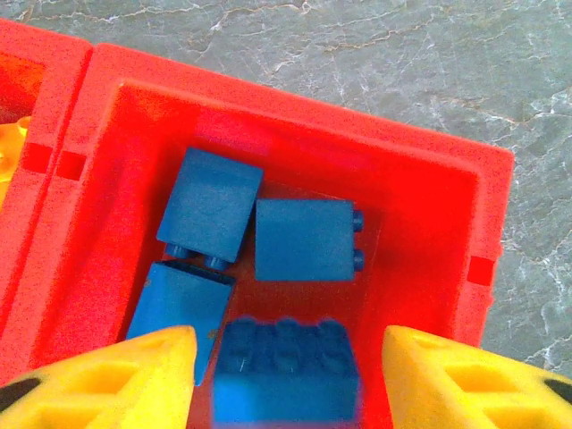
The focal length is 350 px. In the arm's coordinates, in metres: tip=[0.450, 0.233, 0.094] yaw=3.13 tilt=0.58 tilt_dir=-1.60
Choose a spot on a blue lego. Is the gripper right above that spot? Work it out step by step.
Blue lego: pixel (305, 236)
Where the gripper would land: (288, 305)
Gap right in the image ≈ 0.007 m
Gap up in the image ≈ 0.031 m
Image right, in the arm's axes = (cos(yaw), sin(yaw)) = (cos(3.13), sin(3.13)) = (-1.000, 0.012)
Image up, in the arm's axes = (-sin(yaw), cos(yaw)) = (-0.012, -1.000)
Move = gap right · image right + gap up · image up = 0.007 · (-1.000, 0.012) + 0.031 · (-0.012, -1.000) = (-0.007, -0.031) m
Target = tip + move = (0.450, 0.233) + (-0.007, -0.031) = (0.443, 0.202) m
Distance to move = √((-0.007)² + (-0.031)²) = 0.032 m
Lined up (within 0.02 m)? 0.032 ≥ 0.02, so no
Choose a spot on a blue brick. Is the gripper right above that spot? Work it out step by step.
Blue brick: pixel (183, 294)
Where the gripper would land: (288, 305)
Gap right in the image ≈ -0.039 m
Gap up in the image ≈ 0.010 m
Image right, in the arm's axes = (cos(yaw), sin(yaw)) = (cos(3.13), sin(3.13)) = (-1.000, 0.012)
Image up, in the arm's axes = (-sin(yaw), cos(yaw)) = (-0.012, -1.000)
Move = gap right · image right + gap up · image up = -0.039 · (-1.000, 0.012) + 0.010 · (-0.012, -1.000) = (0.039, -0.010) m
Target = tip + move = (0.450, 0.233) + (0.039, -0.010) = (0.489, 0.223) m
Distance to move = √(0.039² + (-0.010)²) = 0.040 m
Lined up (within 0.02 m)? 0.040 ≥ 0.02, so no
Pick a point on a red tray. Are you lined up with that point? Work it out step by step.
Red tray: pixel (430, 189)
Where the gripper would land: (288, 305)
Gap right in the image ≈ 0.043 m
Gap up in the image ≈ 0.044 m
Image right, in the arm's axes = (cos(yaw), sin(yaw)) = (cos(3.13), sin(3.13)) = (-1.000, 0.012)
Image up, in the arm's axes = (-sin(yaw), cos(yaw)) = (-0.012, -1.000)
Move = gap right · image right + gap up · image up = 0.043 · (-1.000, 0.012) + 0.044 · (-0.012, -1.000) = (-0.044, -0.043) m
Target = tip + move = (0.450, 0.233) + (-0.044, -0.043) = (0.406, 0.190) m
Distance to move = √((-0.044)² + (-0.043)²) = 0.062 m
Lined up (within 0.02 m)? 0.062 ≥ 0.02, so no
